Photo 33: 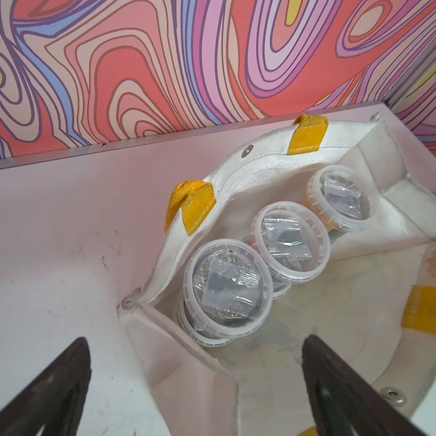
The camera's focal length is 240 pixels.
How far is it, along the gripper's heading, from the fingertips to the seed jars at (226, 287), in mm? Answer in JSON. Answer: {"value_mm": 84}
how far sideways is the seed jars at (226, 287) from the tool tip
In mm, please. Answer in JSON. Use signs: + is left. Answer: {"left_mm": -26}
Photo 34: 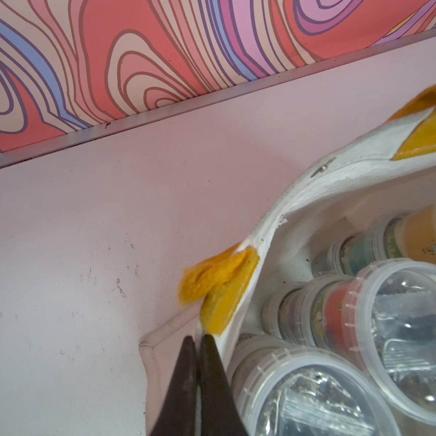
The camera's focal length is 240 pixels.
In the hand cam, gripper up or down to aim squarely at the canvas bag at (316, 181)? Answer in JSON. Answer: {"value": "up"}
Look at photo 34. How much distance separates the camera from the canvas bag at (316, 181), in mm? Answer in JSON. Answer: {"value_mm": 122}
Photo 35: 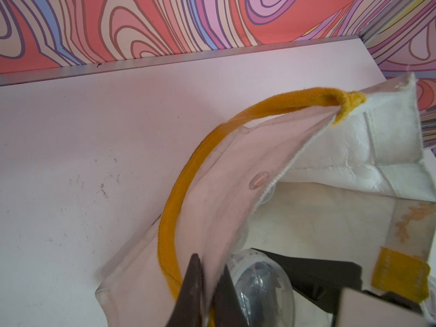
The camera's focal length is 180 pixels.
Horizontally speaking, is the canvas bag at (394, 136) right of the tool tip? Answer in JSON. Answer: {"value": true}
